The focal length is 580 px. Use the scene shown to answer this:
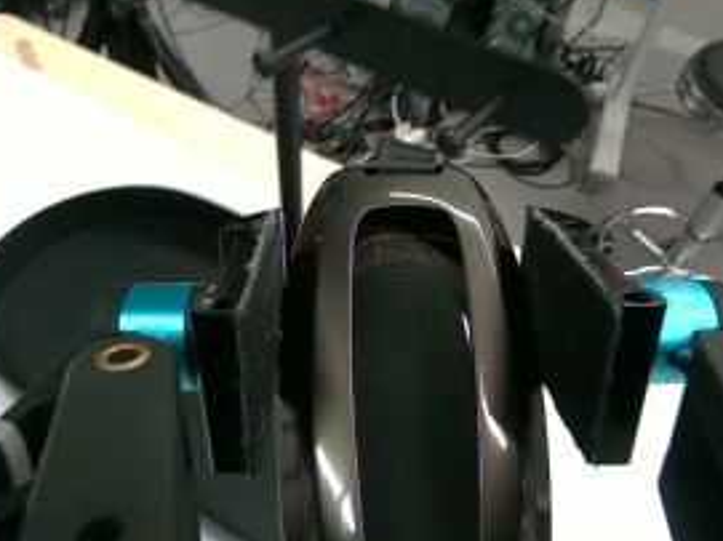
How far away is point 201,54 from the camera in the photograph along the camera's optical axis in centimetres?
174.5

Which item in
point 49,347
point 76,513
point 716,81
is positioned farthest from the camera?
point 716,81

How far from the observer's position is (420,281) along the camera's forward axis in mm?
98

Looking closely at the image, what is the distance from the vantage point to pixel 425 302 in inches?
3.81

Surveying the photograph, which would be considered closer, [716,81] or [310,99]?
[716,81]

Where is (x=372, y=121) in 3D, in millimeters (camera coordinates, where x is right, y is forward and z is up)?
(27, 1490, 380)

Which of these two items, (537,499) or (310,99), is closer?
(537,499)

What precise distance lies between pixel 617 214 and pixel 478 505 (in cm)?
133.0

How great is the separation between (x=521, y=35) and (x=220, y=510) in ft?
4.897

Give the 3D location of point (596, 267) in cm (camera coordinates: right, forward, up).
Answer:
(3.5, 8.6, 0.0)

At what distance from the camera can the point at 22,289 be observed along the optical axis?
338 millimetres

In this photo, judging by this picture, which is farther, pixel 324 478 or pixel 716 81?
pixel 716 81

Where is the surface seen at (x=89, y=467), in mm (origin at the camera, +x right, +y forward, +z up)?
(-26, 55, -19)

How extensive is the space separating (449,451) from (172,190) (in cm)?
31.4

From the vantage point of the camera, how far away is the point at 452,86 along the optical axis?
19.8cm

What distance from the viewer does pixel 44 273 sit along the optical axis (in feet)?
1.138

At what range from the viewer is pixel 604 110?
1604 millimetres

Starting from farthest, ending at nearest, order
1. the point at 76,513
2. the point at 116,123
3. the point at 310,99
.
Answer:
1. the point at 310,99
2. the point at 116,123
3. the point at 76,513

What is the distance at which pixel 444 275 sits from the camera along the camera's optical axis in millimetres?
98

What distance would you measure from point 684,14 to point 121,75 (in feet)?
4.784

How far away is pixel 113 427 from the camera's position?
0.060 m

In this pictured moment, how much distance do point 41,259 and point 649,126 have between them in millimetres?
1719

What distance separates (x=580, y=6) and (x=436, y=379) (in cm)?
191.4
